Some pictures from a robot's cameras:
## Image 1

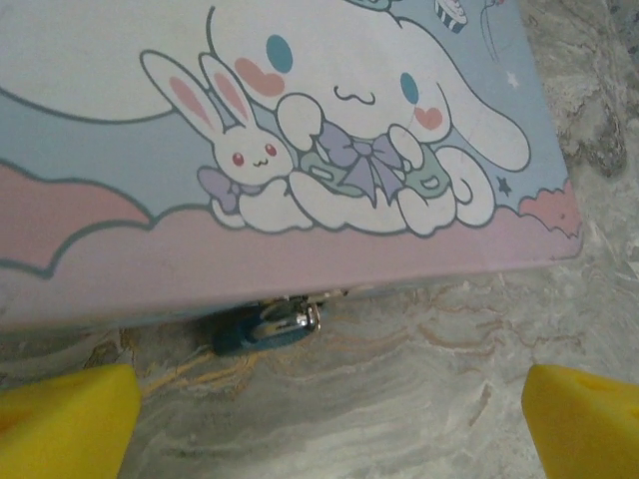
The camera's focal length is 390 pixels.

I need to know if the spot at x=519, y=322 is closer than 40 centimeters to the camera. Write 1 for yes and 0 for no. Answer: 1
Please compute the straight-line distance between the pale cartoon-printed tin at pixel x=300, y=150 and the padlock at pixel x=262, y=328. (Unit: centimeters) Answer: 5 centimeters
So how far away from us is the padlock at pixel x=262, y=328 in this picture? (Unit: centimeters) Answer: 10 centimeters
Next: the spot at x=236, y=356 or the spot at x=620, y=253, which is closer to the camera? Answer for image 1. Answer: the spot at x=236, y=356
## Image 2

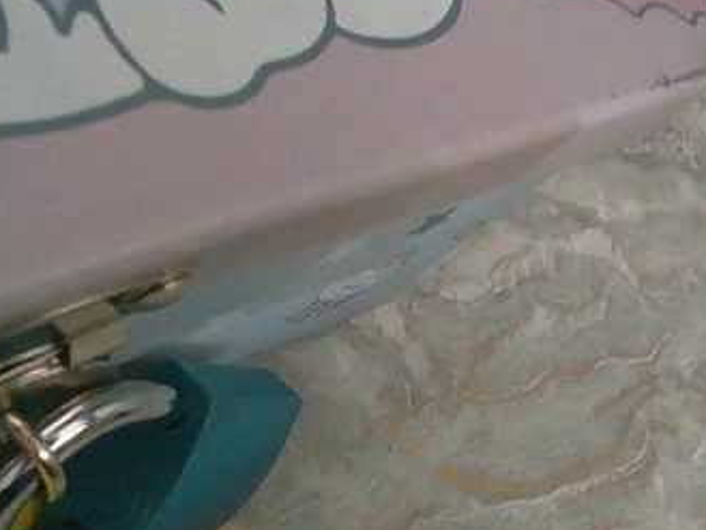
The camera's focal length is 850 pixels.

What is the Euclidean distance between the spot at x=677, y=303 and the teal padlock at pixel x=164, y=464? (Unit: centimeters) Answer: 14 centimeters
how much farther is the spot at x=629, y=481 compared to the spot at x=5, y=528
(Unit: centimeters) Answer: 9 centimeters
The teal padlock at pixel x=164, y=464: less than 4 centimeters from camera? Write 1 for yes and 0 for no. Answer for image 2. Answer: 0
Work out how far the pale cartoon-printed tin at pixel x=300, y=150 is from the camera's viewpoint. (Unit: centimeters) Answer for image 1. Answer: 7 centimeters
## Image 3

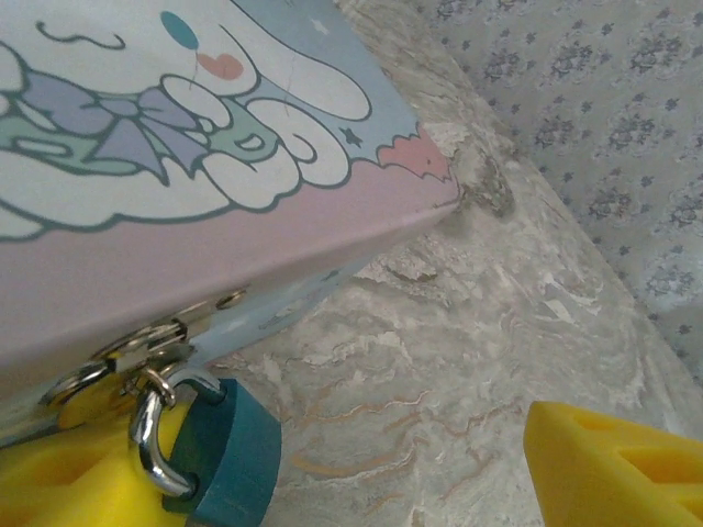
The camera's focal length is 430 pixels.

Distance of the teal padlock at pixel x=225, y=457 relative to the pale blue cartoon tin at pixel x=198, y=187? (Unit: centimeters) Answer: 5 centimeters
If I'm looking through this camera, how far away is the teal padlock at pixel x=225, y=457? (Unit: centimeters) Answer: 7 centimeters
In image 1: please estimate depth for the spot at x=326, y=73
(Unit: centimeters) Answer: 8 centimeters
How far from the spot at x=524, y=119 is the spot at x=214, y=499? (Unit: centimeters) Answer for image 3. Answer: 61 centimeters
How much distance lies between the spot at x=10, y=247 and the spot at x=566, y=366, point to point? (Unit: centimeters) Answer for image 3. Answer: 30 centimeters
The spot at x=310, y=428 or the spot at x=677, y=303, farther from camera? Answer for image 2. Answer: the spot at x=677, y=303
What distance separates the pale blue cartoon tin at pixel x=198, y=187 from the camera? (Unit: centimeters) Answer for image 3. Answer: 6 centimeters
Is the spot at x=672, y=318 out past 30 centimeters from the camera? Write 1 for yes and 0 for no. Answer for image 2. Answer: 0
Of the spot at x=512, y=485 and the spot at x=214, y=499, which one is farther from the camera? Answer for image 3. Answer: the spot at x=512, y=485
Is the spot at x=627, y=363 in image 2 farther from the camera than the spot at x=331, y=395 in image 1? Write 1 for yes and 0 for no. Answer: 1
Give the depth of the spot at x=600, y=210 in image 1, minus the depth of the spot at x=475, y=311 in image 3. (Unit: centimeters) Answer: 7 centimeters
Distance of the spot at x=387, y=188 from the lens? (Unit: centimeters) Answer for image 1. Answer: 8 centimeters
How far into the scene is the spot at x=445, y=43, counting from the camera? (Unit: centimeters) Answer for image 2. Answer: 7 centimeters
